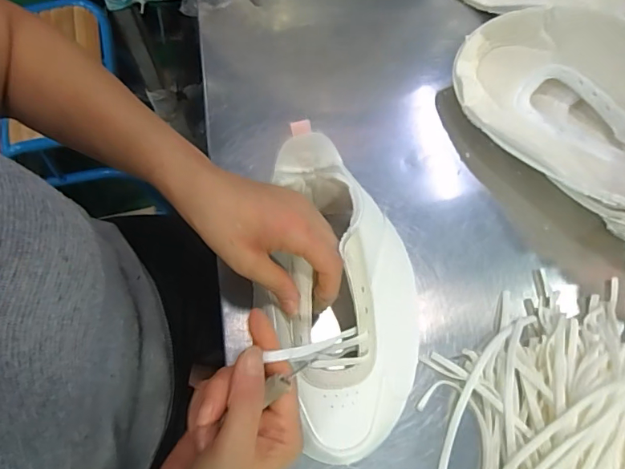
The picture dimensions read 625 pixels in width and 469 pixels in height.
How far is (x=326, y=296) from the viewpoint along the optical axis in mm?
353

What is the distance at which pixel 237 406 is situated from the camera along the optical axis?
26.2 cm

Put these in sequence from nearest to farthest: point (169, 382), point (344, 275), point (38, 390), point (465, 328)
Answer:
point (38, 390), point (344, 275), point (465, 328), point (169, 382)

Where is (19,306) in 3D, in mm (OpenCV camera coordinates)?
(-152, 38, 228)

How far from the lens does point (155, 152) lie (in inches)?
12.86

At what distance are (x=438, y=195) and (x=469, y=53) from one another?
14.5cm

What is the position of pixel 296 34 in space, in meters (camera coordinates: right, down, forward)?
(-0.019, -0.222, 0.517)

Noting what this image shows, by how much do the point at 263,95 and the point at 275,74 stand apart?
3.0 centimetres

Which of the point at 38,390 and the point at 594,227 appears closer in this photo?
the point at 38,390

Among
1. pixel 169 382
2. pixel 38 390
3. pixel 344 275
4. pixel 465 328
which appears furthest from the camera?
pixel 169 382

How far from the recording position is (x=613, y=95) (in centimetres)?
45.5

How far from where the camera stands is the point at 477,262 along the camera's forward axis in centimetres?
44.4

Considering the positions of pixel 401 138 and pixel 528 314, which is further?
pixel 401 138

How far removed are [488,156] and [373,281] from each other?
0.202 m

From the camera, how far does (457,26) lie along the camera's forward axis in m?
0.518

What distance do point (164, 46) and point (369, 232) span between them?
4.213 feet

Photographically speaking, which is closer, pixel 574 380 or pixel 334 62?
pixel 574 380

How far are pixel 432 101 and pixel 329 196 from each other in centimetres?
16.6

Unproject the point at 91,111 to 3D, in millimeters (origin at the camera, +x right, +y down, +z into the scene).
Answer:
(-166, -93, 336)

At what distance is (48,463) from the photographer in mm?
221

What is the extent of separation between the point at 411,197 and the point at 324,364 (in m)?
0.192

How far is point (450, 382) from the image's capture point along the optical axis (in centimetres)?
40.1

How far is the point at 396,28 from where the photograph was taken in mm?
515
